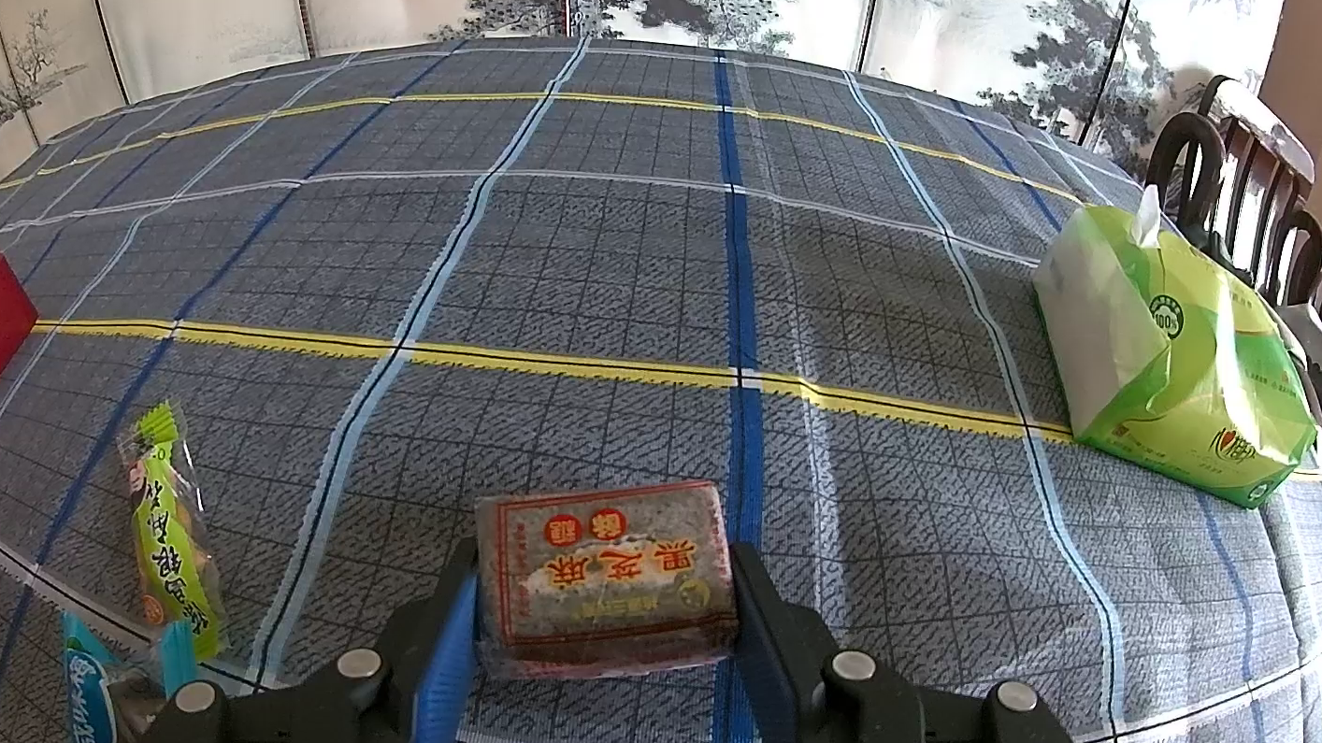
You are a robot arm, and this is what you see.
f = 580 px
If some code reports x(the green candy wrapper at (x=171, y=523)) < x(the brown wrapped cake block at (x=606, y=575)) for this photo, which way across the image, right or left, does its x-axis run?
Right.

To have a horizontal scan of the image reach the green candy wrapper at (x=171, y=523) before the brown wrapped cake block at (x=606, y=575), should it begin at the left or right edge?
Left.

